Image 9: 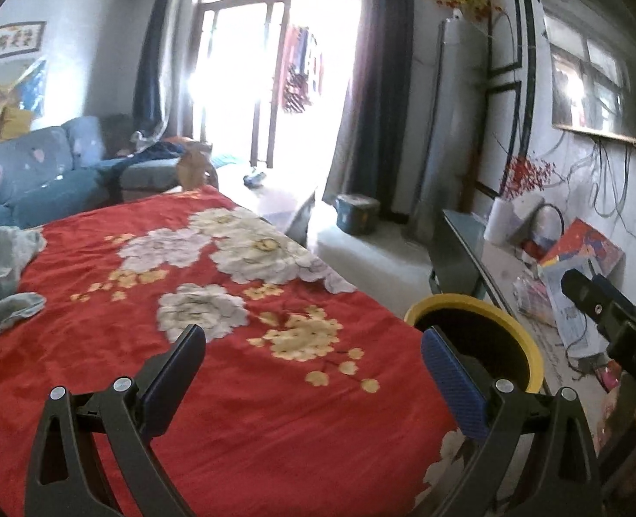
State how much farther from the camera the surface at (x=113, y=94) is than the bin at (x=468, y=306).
154.1 cm
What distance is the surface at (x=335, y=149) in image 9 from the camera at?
204.7 cm
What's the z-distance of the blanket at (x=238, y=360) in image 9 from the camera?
23.2 cm
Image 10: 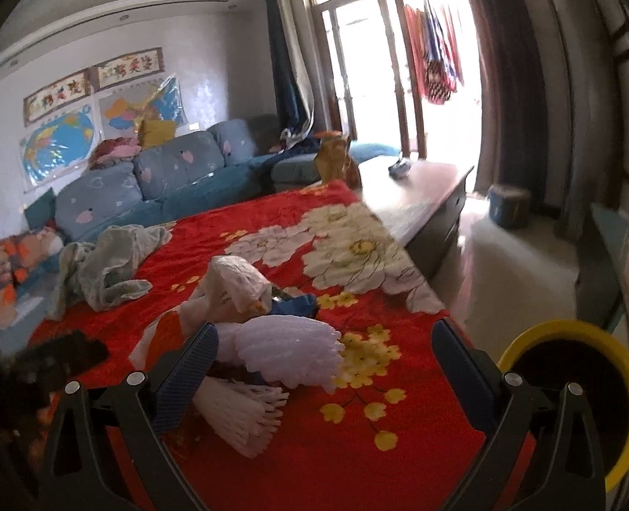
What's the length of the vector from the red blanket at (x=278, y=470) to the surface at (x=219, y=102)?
352.9 cm
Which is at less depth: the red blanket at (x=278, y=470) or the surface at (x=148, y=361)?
The red blanket at (x=278, y=470)
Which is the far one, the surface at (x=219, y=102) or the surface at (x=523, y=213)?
The surface at (x=219, y=102)
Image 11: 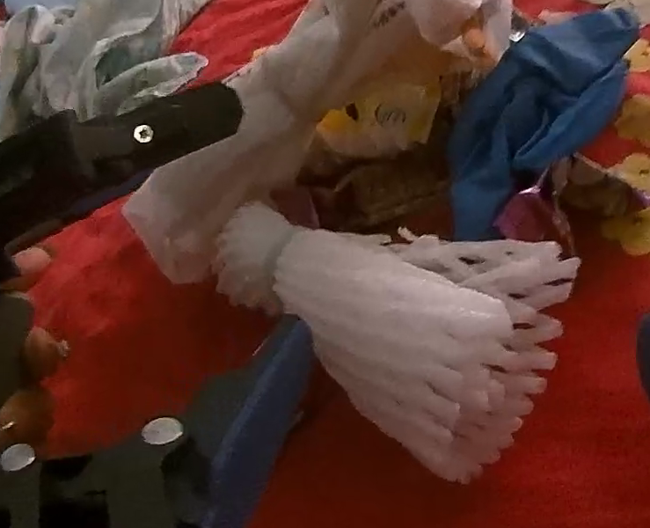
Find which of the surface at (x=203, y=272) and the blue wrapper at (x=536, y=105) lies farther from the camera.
The surface at (x=203, y=272)
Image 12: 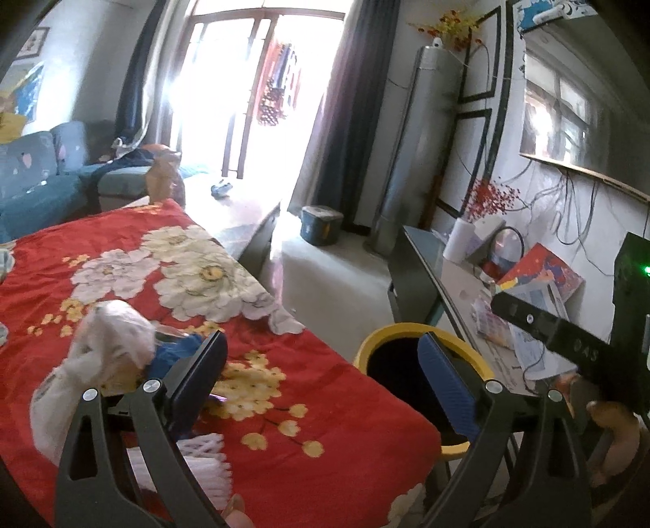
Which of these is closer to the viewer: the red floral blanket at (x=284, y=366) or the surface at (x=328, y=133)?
The red floral blanket at (x=284, y=366)
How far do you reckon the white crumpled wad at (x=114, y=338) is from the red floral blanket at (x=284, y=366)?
17.4 cm
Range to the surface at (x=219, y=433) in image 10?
15.1 cm
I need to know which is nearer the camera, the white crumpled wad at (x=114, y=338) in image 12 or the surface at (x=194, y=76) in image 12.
The white crumpled wad at (x=114, y=338) in image 12
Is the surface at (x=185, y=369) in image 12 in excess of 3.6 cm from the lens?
Yes
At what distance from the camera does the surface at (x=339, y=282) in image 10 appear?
33.5 cm
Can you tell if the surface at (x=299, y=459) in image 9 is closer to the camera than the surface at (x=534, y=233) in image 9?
Yes
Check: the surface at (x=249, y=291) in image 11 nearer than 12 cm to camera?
No
